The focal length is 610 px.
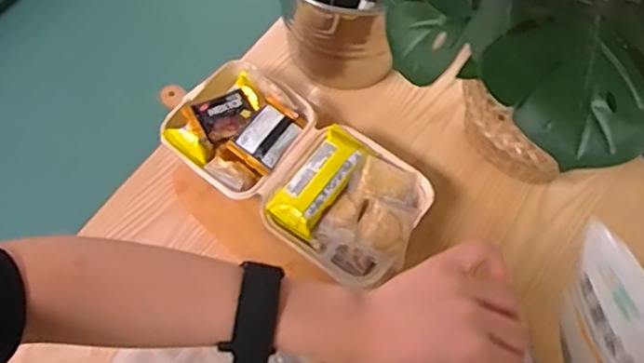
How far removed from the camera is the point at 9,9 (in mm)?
1157

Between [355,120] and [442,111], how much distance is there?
108mm

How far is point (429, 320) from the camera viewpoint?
35.8cm

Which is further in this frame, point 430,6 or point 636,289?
point 430,6

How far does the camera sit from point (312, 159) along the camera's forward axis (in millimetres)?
652

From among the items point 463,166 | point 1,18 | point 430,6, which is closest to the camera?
point 430,6

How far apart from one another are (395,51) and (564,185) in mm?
333

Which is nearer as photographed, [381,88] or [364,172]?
[364,172]

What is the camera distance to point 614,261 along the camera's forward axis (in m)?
0.425

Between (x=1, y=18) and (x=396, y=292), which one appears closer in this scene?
(x=396, y=292)

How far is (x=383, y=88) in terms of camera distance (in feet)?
2.520

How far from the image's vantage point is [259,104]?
69.2 centimetres

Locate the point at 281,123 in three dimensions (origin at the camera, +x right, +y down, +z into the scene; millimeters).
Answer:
(-45, -65, 682)

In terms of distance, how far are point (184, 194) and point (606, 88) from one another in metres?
0.465

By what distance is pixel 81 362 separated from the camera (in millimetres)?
637

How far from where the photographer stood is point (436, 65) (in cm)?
48.1

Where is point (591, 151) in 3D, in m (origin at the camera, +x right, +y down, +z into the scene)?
(0.175, -0.020, 0.397)

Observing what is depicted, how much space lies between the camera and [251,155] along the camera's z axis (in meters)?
0.658

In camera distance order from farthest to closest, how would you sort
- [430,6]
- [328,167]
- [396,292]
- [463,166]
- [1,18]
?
[1,18], [463,166], [328,167], [430,6], [396,292]

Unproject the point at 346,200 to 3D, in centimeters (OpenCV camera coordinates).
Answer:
(2.6, 2.0, 64.5)

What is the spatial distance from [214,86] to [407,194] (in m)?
0.256

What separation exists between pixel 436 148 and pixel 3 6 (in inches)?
35.14
